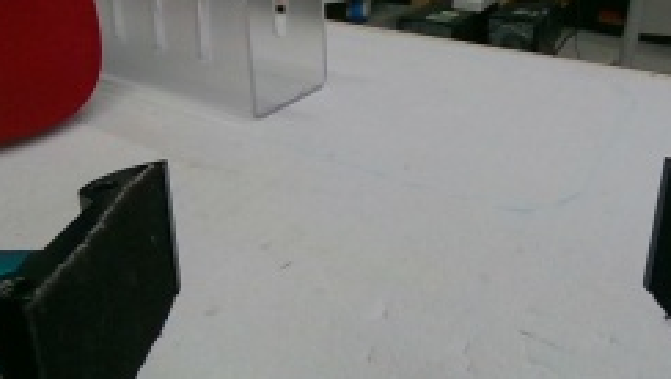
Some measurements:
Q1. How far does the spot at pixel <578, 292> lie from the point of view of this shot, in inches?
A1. 7.8

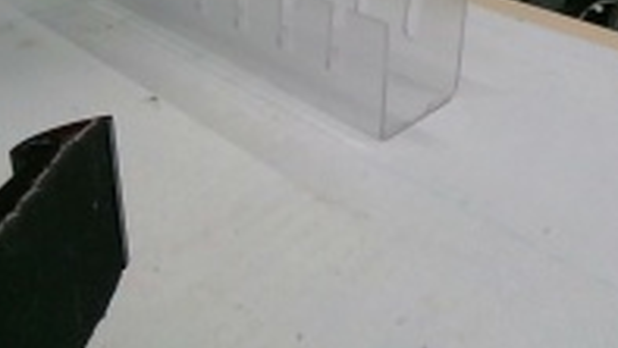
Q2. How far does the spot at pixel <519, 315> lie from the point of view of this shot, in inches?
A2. 10.2

